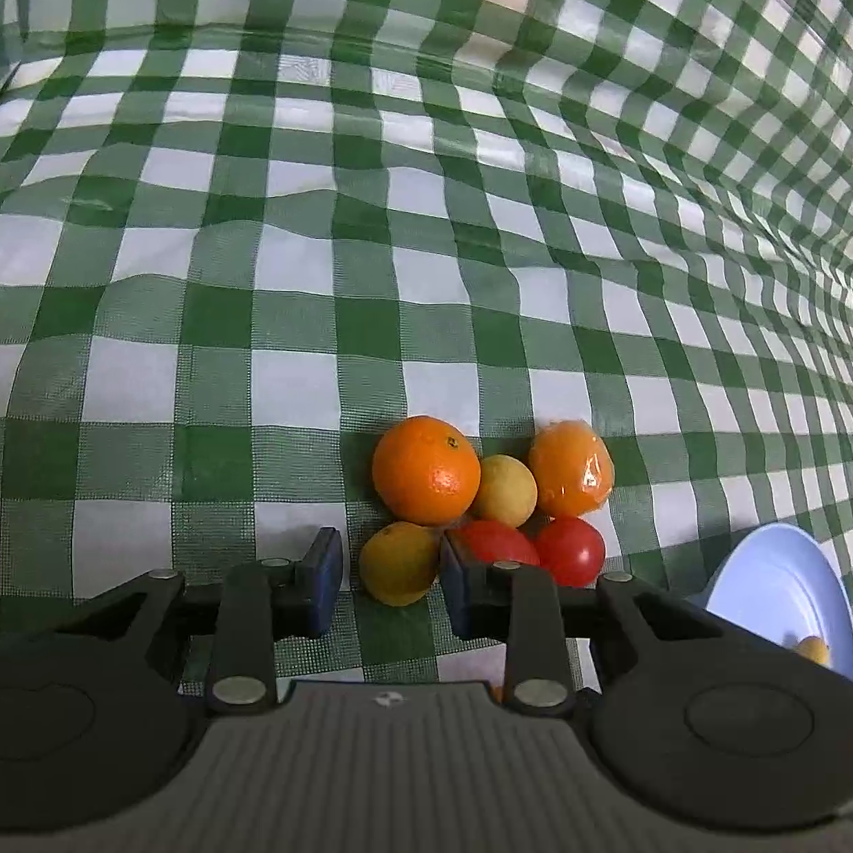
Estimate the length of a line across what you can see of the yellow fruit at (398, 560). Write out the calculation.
Real size: about 2.8 cm
Edges: (390, 606), (406, 522)
Apparent size = sqrt((406 - 390)^2 + (606 - 522)^2) = 86 px
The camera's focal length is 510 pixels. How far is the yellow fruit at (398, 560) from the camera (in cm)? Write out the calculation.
Depth = focal length * real size / apparent size = 510 * 2.8 / 86 = 16.6 cm
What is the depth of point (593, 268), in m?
0.27
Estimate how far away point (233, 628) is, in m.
0.07
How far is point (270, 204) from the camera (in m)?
0.21
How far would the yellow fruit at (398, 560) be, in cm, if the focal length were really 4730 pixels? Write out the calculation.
Depth = focal length * real size / apparent size = 4730 * 2.8 / 86 = 154.0 cm
